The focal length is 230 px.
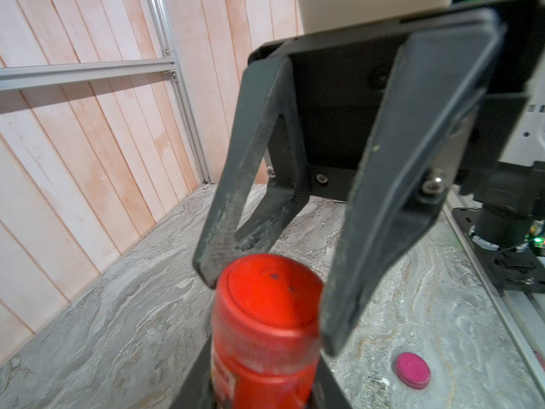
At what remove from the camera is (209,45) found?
640mm

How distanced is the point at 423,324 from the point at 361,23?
35.8 cm

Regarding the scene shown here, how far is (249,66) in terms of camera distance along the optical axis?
0.288 ft

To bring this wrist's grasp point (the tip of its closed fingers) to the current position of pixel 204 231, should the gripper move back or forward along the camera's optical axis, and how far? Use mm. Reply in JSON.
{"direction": "back", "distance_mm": 24}

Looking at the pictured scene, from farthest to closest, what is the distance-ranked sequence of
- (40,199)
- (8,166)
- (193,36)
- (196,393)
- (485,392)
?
1. (193,36)
2. (40,199)
3. (8,166)
4. (485,392)
5. (196,393)

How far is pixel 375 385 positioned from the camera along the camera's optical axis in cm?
26.5

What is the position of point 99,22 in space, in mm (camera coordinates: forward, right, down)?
(493, -386, -380)

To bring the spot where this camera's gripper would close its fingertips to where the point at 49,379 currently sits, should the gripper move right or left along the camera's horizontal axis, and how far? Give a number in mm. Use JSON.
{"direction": "left", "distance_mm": 321}

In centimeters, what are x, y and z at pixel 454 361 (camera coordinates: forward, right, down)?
(27.7, 21.1, 17.1)

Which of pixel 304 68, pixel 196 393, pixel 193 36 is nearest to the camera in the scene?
pixel 196 393

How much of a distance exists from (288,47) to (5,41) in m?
0.559

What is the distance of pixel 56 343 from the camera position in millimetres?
356

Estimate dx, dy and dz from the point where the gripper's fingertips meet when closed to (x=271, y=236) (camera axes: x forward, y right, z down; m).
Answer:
(0.002, 0.005, -0.040)

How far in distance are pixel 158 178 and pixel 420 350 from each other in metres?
0.673

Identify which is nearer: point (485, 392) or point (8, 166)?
point (485, 392)

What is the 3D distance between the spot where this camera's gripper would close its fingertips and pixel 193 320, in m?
0.320

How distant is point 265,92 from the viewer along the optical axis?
0.259ft

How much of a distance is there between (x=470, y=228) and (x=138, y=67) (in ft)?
2.574

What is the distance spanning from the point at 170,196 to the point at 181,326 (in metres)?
0.431

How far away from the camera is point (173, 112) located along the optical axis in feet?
2.296

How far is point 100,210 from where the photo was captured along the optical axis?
0.498 meters

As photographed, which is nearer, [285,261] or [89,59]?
[285,261]

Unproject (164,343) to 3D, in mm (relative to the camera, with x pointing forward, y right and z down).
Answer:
(336, -166, 199)

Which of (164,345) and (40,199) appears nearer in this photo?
(164,345)

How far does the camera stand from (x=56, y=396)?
0.290 metres

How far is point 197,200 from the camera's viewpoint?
0.707 m

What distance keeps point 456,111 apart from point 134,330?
0.460m
